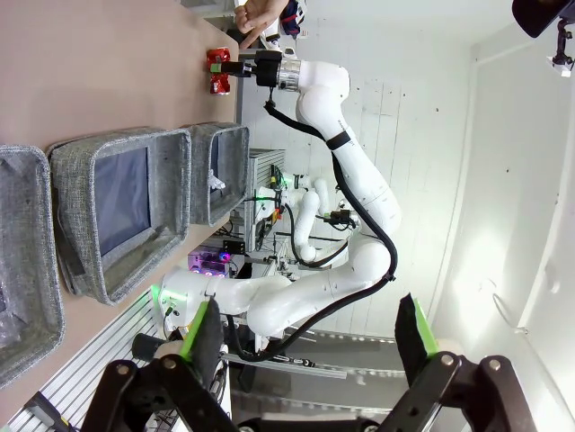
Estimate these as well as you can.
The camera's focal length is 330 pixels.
How far is the point at (287, 393) from me, looking through this camera? I need it in mm.

3181 mm.

Which is nearer to the camera, would you say: the point at (72, 253) or the point at (313, 148)?

The point at (72, 253).

Depth comparison between the point at (319, 99) and the point at (213, 123): which is farther?

The point at (213, 123).

Depth estimate for the point at (186, 229), please. I need it in mm.

631 mm.

i need the depth for the point at (92, 174)
I need it in mm.

319 mm.

How far is the point at (186, 229) to the point at (213, 123)? I need it in mm.

329 mm.

